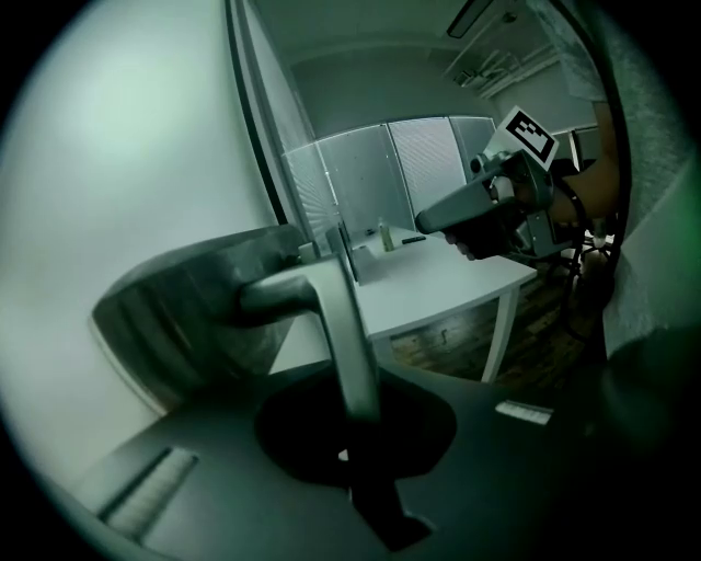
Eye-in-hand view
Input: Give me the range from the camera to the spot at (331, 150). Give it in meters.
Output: 2.15 m
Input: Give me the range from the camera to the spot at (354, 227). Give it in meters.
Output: 2.56 m
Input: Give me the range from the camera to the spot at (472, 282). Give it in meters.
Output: 0.44 m
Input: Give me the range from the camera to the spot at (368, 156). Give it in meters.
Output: 2.18 m
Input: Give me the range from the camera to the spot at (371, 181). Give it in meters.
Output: 2.32 m
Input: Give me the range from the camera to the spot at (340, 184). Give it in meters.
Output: 2.33 m
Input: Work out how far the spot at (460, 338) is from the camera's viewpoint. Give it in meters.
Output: 1.05 m
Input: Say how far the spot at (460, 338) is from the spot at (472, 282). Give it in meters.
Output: 0.87 m
